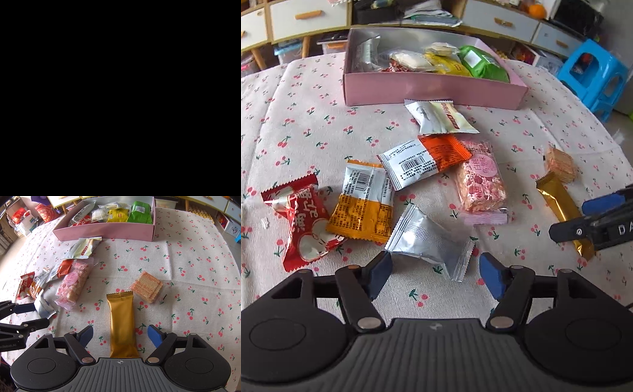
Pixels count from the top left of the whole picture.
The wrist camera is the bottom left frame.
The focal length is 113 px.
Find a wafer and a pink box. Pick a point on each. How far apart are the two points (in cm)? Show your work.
Wafer: pixel (146, 287), depth ≈ 15.8 cm
Pink box: pixel (105, 231), depth ≈ 21.0 cm
Gap in the image plane ≈ 14.7 cm
Depth gap = 21.0 − 15.8 = 5.2 cm
Straight-line distance = √(gap in the image plane² + depth gap²) = √(14.7² + 5.2²) = 15.6 cm
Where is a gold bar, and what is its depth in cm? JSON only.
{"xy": [121, 319], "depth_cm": 13.5}
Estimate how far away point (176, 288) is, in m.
0.171
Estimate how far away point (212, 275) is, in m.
0.166
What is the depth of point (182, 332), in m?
0.147
